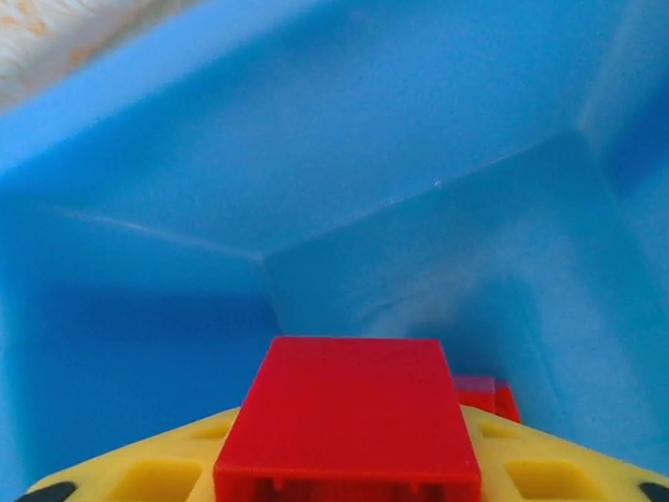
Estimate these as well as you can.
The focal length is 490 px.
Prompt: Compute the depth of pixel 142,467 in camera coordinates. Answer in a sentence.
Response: From the viewpoint of this photo, pixel 142,467 is 71 millimeters away.

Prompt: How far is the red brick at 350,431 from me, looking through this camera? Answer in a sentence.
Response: The camera sees the red brick at 350,431 at a depth of 68 millimeters.

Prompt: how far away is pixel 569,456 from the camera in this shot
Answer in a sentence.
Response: The camera is separated from pixel 569,456 by 70 millimeters.

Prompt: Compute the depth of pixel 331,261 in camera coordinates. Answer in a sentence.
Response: Pixel 331,261 is at a depth of 179 millimeters.

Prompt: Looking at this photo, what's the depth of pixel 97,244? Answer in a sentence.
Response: Along the camera's viewing axis, pixel 97,244 is 116 millimeters out.

